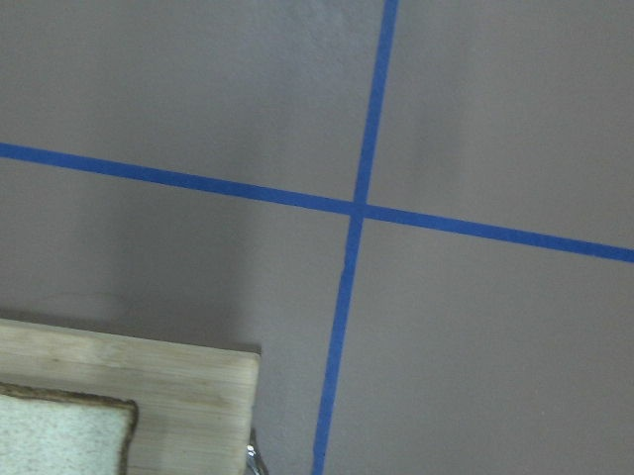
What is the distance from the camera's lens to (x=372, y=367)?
0.34 metres

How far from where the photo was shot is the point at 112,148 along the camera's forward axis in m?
0.33

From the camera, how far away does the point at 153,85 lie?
331mm

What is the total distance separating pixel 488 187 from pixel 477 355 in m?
0.13

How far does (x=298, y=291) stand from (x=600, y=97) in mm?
273

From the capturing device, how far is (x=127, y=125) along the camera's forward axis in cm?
33.0

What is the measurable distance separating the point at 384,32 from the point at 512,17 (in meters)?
0.10

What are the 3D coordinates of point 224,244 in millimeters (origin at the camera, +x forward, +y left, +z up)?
(335, 69, -6)

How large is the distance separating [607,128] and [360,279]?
22.2 centimetres

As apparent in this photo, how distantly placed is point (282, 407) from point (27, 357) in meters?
0.18

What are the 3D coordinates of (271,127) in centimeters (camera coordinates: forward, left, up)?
(33.6, 3.4, 8.0)

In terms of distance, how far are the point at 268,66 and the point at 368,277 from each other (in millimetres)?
172

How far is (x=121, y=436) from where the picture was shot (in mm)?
305

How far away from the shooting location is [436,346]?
345mm

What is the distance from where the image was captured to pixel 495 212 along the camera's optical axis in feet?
1.13

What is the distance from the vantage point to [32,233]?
32.8 centimetres

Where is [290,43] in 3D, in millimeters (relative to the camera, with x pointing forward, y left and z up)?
(336, 20, 142)

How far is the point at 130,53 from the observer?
0.33 m
